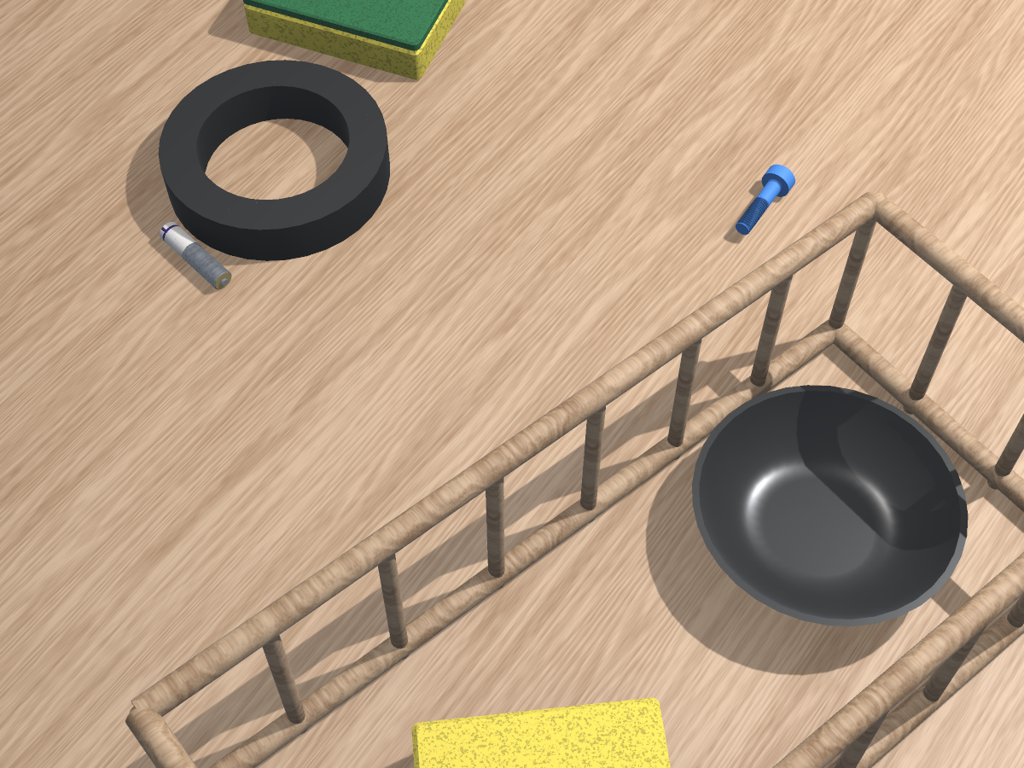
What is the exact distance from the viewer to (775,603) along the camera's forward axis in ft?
1.936

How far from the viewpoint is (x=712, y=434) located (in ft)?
2.078

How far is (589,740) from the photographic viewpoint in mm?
554

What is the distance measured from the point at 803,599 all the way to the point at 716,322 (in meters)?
0.126

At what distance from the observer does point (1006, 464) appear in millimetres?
633

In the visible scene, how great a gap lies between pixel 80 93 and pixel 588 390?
0.378m

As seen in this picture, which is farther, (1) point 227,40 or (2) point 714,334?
(1) point 227,40

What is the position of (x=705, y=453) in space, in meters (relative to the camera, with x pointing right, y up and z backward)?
(0.083, -0.030, -0.628)

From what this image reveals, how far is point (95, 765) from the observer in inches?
22.92

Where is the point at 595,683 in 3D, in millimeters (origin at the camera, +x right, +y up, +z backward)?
(34, -122, -601)

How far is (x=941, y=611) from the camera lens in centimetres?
61.8

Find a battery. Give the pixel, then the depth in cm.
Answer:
(195,255), 71.0 cm

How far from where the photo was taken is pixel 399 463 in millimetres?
658

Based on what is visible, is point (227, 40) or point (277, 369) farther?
point (227, 40)

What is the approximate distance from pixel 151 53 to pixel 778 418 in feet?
1.308

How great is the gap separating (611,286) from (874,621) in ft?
0.699

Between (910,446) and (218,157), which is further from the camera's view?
(218,157)

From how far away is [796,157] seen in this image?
0.758 m
